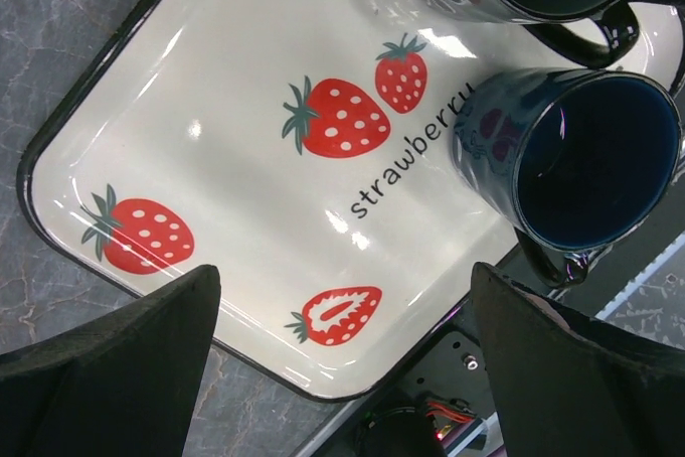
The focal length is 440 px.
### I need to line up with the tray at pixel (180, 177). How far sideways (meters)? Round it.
0.09 m left to line up with the tray at pixel (180, 177).

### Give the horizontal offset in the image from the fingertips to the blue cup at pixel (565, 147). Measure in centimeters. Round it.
14 cm right, roughly.

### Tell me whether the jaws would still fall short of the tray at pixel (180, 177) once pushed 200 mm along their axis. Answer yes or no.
No.

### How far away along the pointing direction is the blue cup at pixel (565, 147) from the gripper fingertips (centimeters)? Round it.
About 13 cm, forward only.

